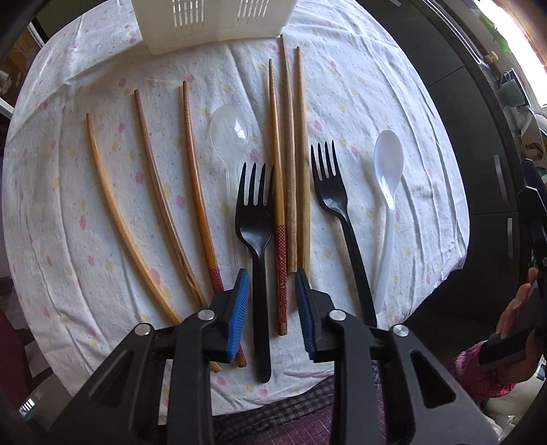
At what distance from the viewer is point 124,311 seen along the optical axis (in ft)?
0.39

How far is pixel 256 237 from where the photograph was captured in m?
0.14

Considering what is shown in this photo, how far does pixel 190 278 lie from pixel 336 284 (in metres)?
0.11

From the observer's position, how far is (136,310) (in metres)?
0.12

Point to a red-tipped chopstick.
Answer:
(280, 260)

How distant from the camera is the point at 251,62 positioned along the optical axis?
14.5 centimetres

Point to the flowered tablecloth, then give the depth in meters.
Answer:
(376, 86), 0.178 meters

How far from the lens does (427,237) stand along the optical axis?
7.32 inches

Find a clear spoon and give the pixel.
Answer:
[227, 132]

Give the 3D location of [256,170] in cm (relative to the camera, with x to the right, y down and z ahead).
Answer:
(-1.0, -3.8, 14.5)

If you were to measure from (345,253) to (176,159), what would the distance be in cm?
14.7

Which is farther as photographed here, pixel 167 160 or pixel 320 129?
pixel 320 129

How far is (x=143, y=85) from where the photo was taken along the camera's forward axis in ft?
0.41

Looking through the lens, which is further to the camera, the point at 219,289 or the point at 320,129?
the point at 320,129

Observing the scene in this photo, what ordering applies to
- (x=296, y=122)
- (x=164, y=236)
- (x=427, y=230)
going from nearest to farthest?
(x=164, y=236), (x=296, y=122), (x=427, y=230)

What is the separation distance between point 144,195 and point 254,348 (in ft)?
0.45

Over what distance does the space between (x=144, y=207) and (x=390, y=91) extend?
277 millimetres

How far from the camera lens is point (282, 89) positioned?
151 mm

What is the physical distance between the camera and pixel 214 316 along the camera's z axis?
2.95 inches

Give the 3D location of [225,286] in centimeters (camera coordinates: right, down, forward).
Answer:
(-3.2, 4.3, 13.8)

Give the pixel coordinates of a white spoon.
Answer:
(388,168)
